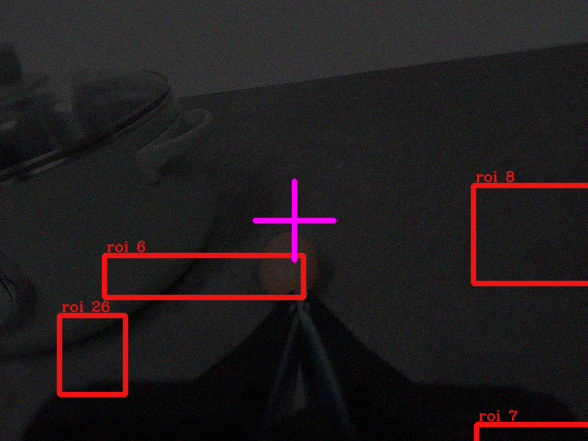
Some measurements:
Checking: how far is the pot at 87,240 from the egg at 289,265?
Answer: The 3D distance between the pot at 87,240 and the egg at 289,265 comes to 12.9 centimeters.
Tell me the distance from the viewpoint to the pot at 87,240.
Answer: The distance from the camera to the pot at 87,240 is 26.6 centimeters.
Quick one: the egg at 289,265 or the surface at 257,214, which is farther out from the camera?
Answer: Of the pair the surface at 257,214 and the egg at 289,265, the one farther out is the surface at 257,214.
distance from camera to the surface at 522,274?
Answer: The surface at 522,274 is at a depth of 28.4 centimeters.
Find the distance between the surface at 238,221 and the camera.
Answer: The range from the camera to the surface at 238,221 is 41.7 centimeters.
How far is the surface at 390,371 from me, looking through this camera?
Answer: From the look of it, the surface at 390,371 is 8.5 centimeters from the camera.
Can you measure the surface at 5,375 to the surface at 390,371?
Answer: The surface at 5,375 and the surface at 390,371 sit about 32.8 centimeters from each other.
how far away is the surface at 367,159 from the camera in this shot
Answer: The surface at 367,159 appears at a camera distance of 47.0 centimeters.
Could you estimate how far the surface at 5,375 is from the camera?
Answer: The distance between the lens and the surface at 5,375 is 30.7 centimeters.
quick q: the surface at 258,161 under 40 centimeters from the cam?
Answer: No
